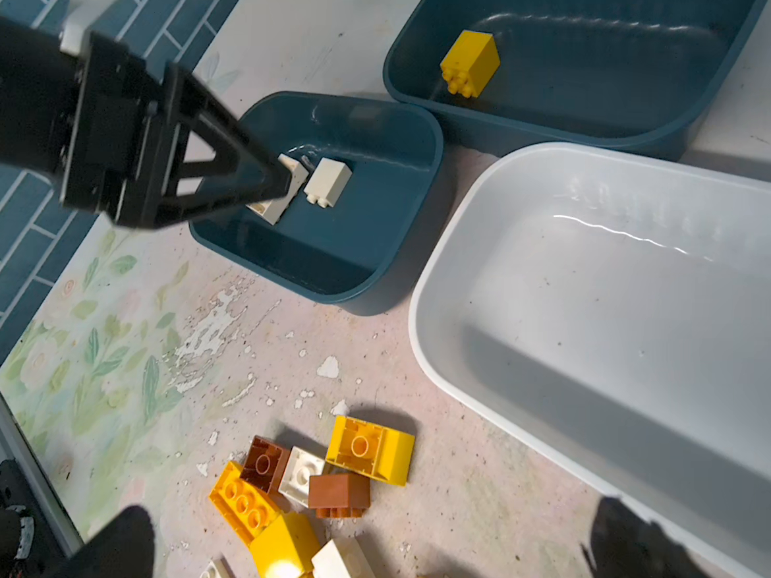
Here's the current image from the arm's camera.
Suppose a light puff of air blows the yellow brick located at (469, 63) slightly toward the camera's left. Do the yellow brick located at (469, 63) and the brown block located at (337, 491) end up closer together or further apart? closer together
Taking error as where the robot ended minus where it should be, in image x increasing rightward: if it should be at the yellow brick located at (469, 63) but ended at the brown block located at (337, 491), is the error positive or negative? negative
Suppose the left side of the image were blacked out. Would the part of the white tub located at (724, 338) be hidden? no
